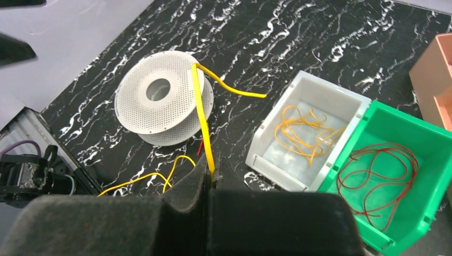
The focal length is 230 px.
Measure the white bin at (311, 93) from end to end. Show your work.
Actual size ~ 18.4 cm
Edge pixels: (273, 181), (333, 83)
Size in pixels = sqrt((333 - 273)**2 + (181 - 83)**2) = 115 px
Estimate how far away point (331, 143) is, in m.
0.405
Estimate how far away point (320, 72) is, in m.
0.472
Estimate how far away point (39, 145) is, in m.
0.580
